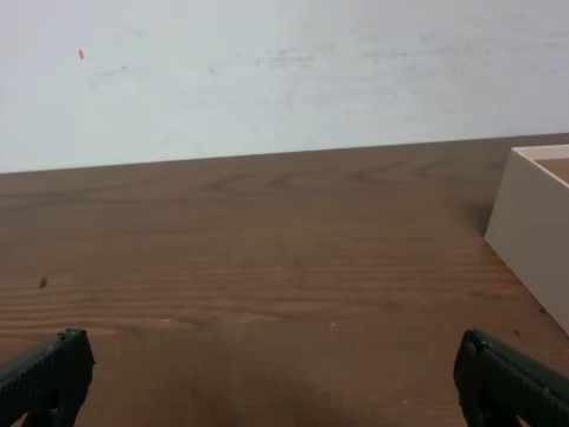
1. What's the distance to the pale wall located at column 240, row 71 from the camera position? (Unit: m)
0.536
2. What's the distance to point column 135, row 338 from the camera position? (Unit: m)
0.308
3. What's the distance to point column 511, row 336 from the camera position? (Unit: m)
0.302
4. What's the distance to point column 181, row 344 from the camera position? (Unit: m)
0.302
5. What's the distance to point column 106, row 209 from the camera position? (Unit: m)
0.483
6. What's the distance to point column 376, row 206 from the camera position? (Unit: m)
0.469
